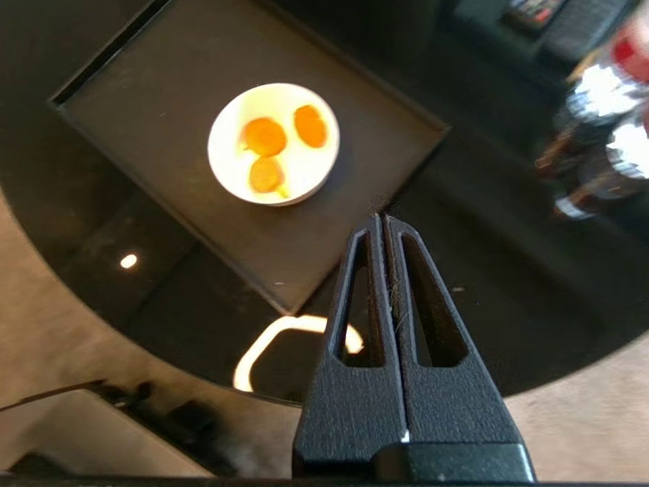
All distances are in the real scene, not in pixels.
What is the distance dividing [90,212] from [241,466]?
2.020 ft

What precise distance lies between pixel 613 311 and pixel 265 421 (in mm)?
682

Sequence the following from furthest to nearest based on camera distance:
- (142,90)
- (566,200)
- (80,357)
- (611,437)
(80,357) → (611,437) → (142,90) → (566,200)

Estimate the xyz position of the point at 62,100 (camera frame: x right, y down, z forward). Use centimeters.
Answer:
(-28.5, -15.6, 49.7)

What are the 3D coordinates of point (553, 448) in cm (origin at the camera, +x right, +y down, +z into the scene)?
(40.9, 36.6, 75.9)

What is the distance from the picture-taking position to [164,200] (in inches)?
18.12

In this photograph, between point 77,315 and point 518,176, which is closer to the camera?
point 518,176

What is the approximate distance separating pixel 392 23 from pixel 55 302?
2.934 ft

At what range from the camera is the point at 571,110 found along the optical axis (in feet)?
1.42

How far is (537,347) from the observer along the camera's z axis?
1.269 ft

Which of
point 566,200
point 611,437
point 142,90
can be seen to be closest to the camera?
point 566,200

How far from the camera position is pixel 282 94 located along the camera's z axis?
16.79 inches

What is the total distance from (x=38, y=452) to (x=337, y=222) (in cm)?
55.2

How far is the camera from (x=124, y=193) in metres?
0.47

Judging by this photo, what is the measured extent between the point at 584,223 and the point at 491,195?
0.09m

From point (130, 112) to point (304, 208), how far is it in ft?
0.73

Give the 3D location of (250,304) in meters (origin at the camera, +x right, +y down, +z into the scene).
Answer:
(-0.070, 0.059, 0.430)

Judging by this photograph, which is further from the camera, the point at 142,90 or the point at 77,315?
the point at 77,315

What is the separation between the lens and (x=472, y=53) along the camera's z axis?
0.46m

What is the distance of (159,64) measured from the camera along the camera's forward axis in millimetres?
493

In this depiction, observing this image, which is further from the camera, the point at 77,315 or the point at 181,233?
the point at 77,315

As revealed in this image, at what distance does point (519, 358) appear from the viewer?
1.270 ft

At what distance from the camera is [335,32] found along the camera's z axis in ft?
1.58
